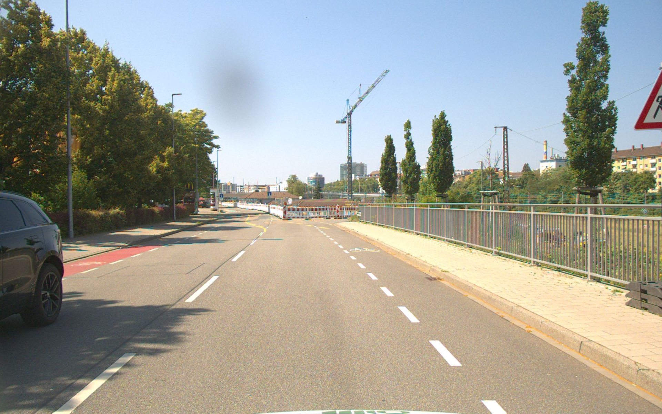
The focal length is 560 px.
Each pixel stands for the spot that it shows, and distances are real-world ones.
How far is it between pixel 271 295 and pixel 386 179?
3248cm

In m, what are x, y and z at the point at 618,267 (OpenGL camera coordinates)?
(4.67, -1.01, -9.22)

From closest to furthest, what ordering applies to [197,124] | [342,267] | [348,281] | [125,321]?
[125,321] → [348,281] → [342,267] → [197,124]

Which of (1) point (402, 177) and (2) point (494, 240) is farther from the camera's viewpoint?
(1) point (402, 177)

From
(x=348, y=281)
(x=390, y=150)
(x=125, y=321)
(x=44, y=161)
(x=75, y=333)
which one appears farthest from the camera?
(x=390, y=150)

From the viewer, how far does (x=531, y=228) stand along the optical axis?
492 inches

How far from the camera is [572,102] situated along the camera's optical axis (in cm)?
1331

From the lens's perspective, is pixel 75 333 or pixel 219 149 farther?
pixel 219 149

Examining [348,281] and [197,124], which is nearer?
[348,281]

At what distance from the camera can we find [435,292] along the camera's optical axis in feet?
32.1

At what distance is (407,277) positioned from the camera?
11.8 metres

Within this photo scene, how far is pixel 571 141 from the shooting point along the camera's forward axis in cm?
1344

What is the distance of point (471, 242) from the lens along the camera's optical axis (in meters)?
17.0

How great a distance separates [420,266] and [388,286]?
12.4 feet

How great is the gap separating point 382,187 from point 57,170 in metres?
23.9

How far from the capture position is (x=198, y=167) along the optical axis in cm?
7541

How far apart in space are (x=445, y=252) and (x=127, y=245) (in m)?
12.4

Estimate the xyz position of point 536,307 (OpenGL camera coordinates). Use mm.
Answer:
(2750, -1366, -7652)

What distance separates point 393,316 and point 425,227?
15.4 metres

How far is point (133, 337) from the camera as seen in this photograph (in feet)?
20.7

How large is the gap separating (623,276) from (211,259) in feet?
32.9

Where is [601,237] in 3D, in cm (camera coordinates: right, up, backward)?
(460, -55, -965)

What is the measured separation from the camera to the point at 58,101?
21956 mm
